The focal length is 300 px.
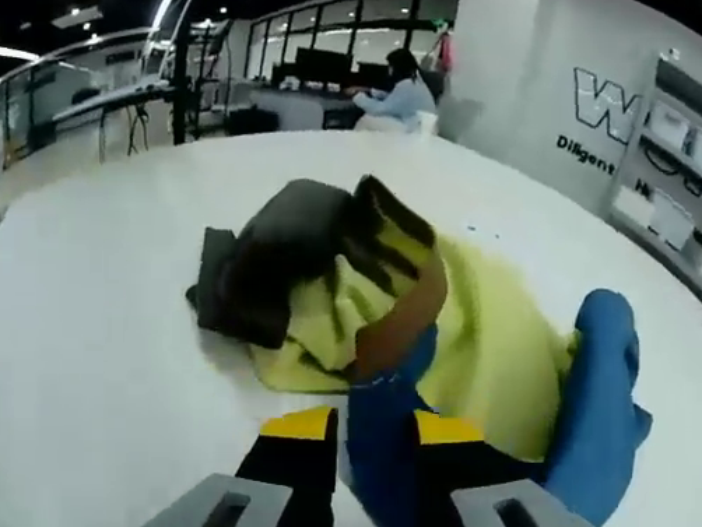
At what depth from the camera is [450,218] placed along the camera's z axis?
34.3cm

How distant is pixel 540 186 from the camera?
0.672 meters

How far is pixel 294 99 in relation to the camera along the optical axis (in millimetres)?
2026

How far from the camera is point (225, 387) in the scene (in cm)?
13.0

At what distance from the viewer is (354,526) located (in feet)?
0.278

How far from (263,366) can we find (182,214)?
20.2 cm

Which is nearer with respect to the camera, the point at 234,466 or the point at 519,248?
the point at 234,466

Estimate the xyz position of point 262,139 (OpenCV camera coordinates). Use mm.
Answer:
(-179, -249, 537)

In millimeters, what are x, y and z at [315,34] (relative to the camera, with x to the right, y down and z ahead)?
(-645, -3829, 3826)

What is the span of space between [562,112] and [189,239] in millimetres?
2561

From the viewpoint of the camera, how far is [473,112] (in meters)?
1.900

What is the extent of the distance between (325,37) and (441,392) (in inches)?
203.89

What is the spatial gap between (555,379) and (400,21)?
417.4cm

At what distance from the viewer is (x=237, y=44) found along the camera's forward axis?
4.554 meters

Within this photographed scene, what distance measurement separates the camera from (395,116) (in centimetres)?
184.1

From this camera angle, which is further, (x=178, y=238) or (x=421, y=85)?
(x=421, y=85)

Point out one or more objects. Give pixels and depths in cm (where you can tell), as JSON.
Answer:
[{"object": "crumpled garment", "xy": [392, 331], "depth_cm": 11.7}, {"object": "white bench", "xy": [70, 347]}]

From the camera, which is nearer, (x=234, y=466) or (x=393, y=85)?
(x=234, y=466)
